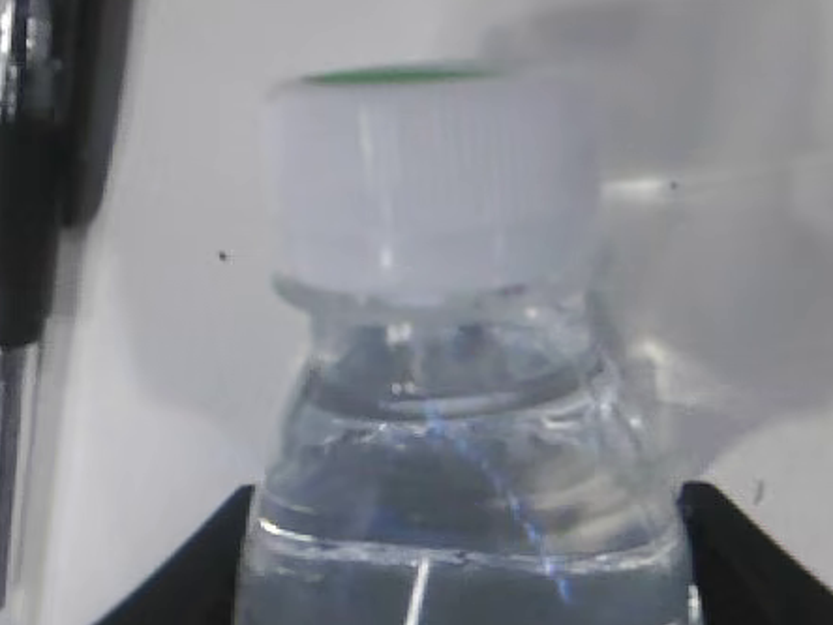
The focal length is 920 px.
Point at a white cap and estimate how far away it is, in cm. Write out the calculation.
Pixel: (430, 184)
Opposite edges: (275, 197), (594, 168)
Apparent size = sqrt((594 - 275)^2 + (197 - 168)^2) = 320 px
Real size: about 4.2 cm
Distance = focal length * real size / apparent size = 920 * 4.2 / 320 = 12.1 cm
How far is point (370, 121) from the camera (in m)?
0.115
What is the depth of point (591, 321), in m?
0.125
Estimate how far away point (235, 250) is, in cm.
12.4
